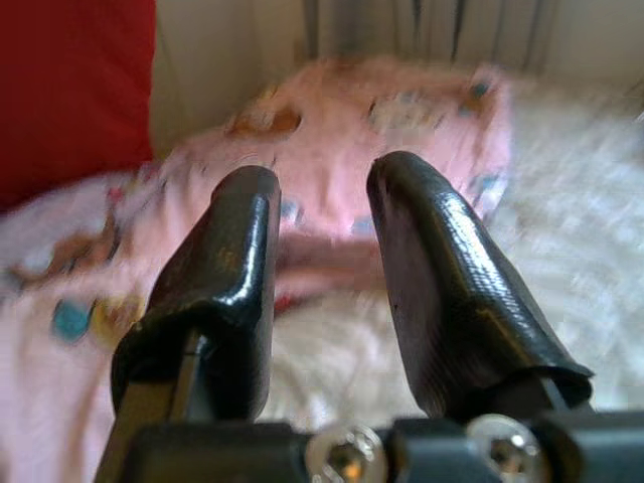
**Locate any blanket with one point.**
x=332, y=131

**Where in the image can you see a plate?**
I can't spot any plate.

